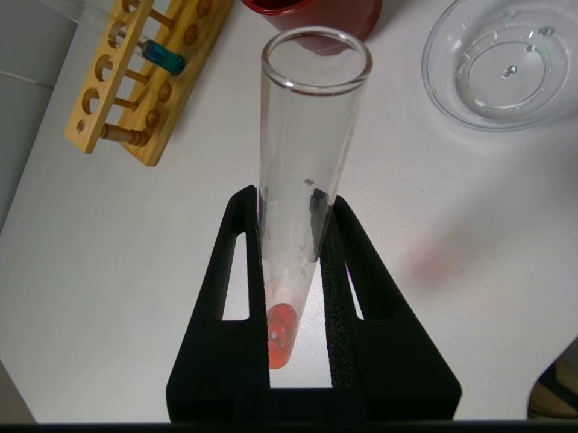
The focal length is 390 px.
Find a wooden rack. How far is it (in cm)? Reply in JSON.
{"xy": [193, 18], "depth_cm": 37.0}
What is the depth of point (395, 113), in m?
0.286
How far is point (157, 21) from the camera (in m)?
0.371
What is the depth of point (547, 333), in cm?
23.5
